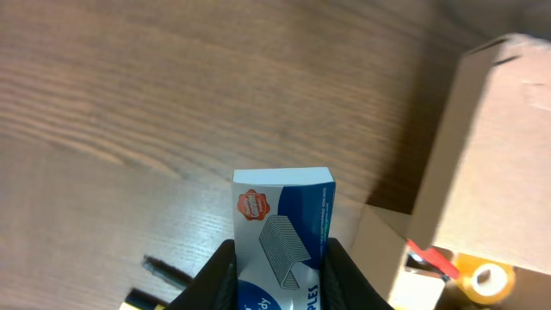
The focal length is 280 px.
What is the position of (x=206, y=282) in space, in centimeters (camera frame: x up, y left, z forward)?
(-3.0, 1.7, 6.6)

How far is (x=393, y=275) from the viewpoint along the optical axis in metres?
0.211

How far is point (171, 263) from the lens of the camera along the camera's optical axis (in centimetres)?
30.6

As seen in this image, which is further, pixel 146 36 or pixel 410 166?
pixel 410 166

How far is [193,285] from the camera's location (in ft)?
0.208

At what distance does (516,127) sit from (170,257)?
0.333 m

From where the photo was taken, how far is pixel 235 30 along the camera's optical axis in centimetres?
27.7

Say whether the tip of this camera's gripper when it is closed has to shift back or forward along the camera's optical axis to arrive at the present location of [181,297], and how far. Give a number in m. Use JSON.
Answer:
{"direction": "back", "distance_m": 0.036}

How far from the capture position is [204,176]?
0.967 ft

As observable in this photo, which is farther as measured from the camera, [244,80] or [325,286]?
[244,80]

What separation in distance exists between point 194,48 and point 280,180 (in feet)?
0.800

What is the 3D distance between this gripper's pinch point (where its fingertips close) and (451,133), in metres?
0.158

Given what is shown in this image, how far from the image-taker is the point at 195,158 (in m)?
0.292

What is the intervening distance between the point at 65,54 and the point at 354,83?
29.3 centimetres

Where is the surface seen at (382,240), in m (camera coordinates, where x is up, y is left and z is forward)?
(-0.074, -0.091, 0.242)

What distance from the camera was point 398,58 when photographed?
284 mm

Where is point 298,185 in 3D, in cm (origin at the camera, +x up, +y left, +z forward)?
(-0.8, -0.6, 7.8)

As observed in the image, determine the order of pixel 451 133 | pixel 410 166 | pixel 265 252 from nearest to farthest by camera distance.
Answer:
1. pixel 265 252
2. pixel 451 133
3. pixel 410 166

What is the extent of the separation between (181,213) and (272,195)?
0.249 m

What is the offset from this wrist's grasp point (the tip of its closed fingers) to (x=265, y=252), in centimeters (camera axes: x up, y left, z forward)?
(0.5, 0.3, -1.4)

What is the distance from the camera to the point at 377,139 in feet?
0.962

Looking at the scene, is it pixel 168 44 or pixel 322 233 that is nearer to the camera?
pixel 322 233

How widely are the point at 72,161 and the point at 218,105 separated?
165 mm

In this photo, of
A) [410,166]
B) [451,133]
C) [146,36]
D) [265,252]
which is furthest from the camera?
[410,166]

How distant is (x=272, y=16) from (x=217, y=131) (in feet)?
0.417

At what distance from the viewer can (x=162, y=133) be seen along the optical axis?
0.947ft

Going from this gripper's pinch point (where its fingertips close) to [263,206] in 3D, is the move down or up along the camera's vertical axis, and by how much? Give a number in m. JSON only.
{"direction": "up", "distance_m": 0.019}
